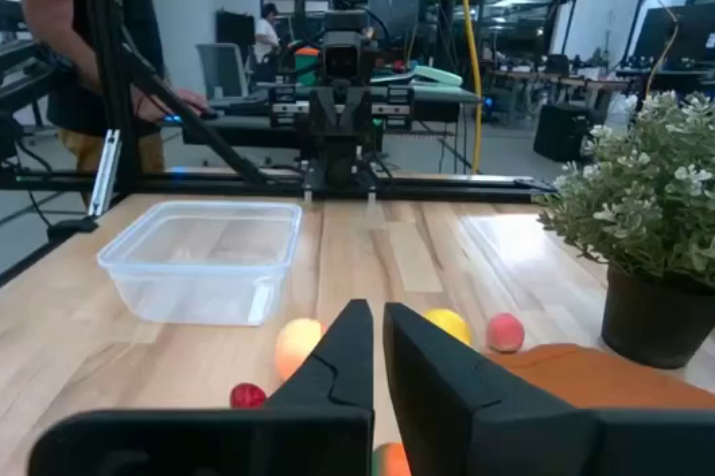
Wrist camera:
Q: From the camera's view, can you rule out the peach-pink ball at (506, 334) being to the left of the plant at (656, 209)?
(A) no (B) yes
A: A
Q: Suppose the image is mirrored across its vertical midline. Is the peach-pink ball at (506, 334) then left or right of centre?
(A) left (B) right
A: A
